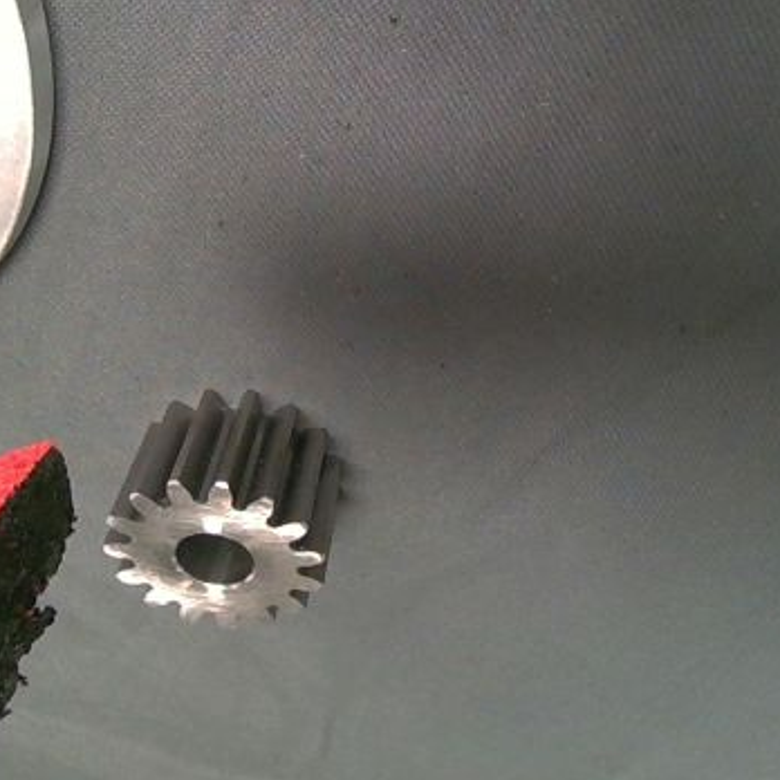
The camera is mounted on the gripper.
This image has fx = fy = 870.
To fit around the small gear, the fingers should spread 41 mm.
